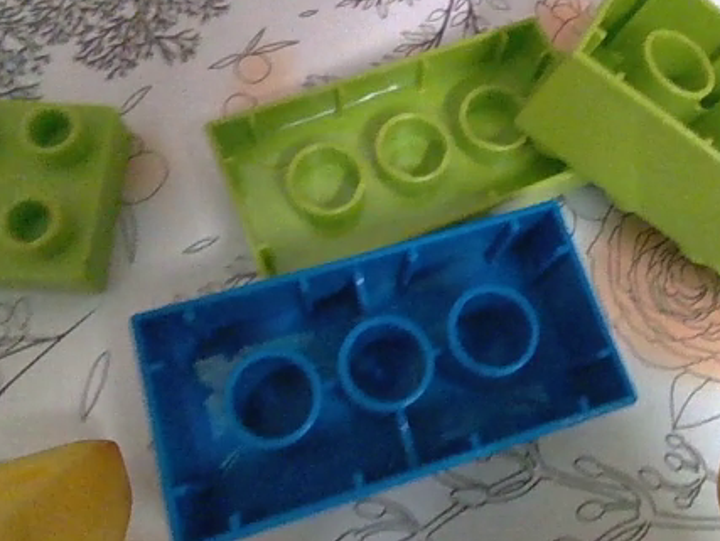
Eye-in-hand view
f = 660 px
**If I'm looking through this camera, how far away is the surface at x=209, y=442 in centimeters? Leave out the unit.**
9.9

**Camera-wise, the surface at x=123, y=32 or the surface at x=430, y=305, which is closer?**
surface at x=430, y=305

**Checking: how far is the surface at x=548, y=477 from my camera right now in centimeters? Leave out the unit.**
10.8

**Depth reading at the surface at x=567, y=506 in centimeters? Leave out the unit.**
10.7

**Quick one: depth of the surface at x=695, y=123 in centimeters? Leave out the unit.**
10.1

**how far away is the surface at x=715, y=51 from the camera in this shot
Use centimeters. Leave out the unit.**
10.4

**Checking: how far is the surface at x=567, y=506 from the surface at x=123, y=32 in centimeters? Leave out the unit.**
12.0

